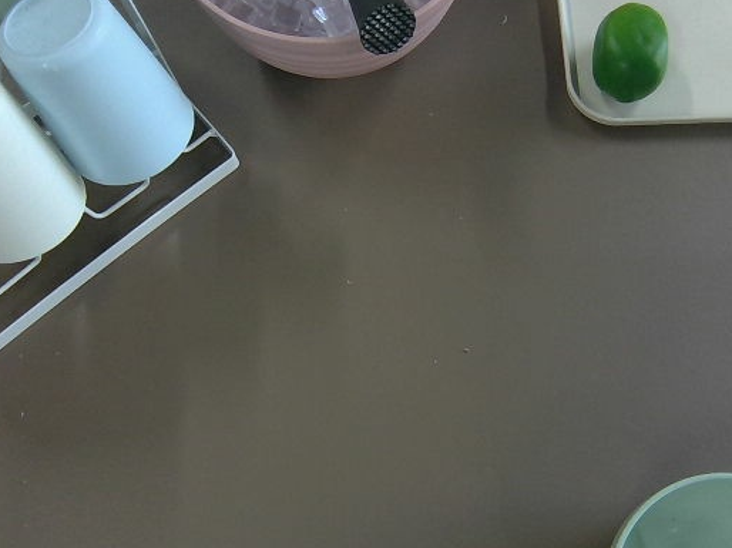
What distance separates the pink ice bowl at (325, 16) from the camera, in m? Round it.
approximately 0.44 m
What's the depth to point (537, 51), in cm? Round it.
approximately 49 cm
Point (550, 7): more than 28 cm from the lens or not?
yes
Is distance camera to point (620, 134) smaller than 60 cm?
yes
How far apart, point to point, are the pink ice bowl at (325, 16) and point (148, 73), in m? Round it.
approximately 0.14 m
